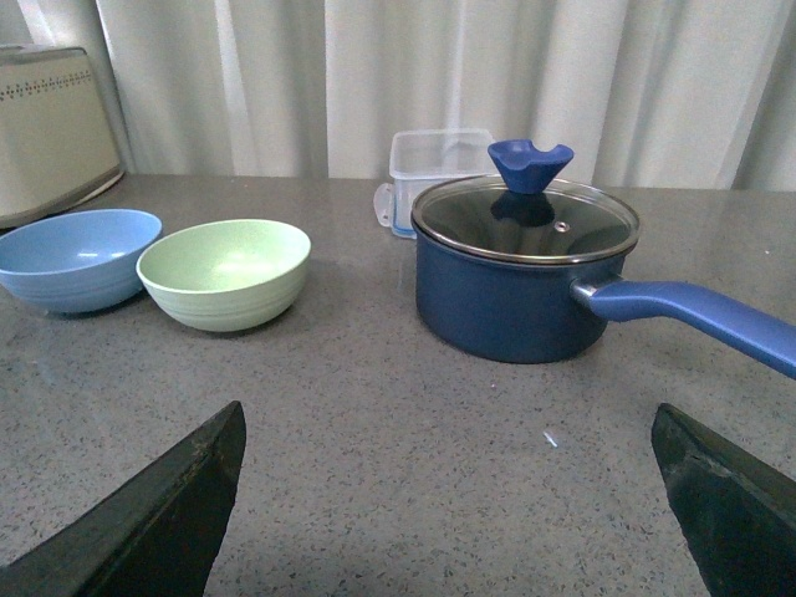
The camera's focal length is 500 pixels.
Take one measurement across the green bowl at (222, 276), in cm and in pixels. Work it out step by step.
Actual size ≈ 12.2 cm
Opposite edges: (142, 280), (306, 272)
Size in pixels = √((306 − 142)² + (280 − 272)²) = 164 px
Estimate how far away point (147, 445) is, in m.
0.292
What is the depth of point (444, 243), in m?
0.332
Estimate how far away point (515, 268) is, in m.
0.308
